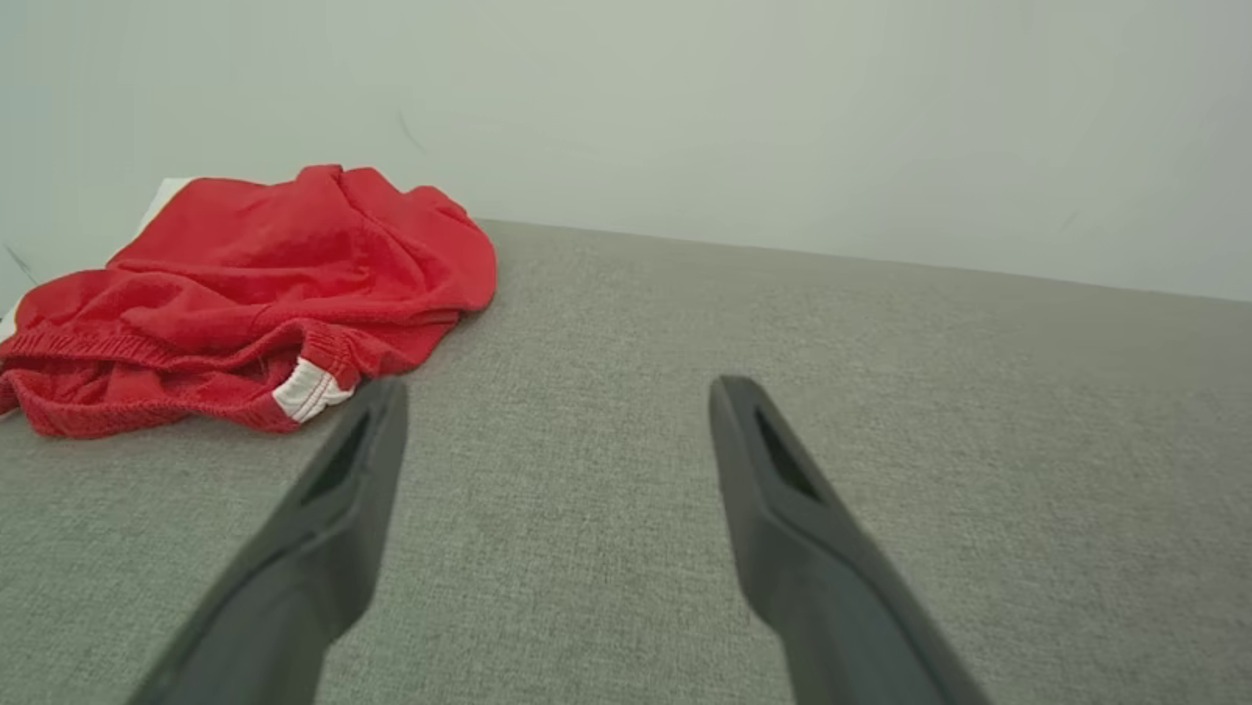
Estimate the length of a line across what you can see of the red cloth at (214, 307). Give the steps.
True size ≈ 21.9 cm
Opposite edges: (15, 330), (494, 277)
Apparent size = √((494 - 15)² + (330 - 277)²) = 482 px
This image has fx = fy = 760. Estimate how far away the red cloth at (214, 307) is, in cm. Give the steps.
Distance from the camera = focal length × true size / apparent size = 760 × 21.9 / 482 = 34.5 cm
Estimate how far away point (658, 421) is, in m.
0.296
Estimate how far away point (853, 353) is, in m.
0.347
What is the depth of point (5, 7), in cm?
67.0
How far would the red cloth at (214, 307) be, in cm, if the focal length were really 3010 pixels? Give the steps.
Distance from the camera = focal length × true size / apparent size = 3010 × 21.9 / 482 = 136.8 cm
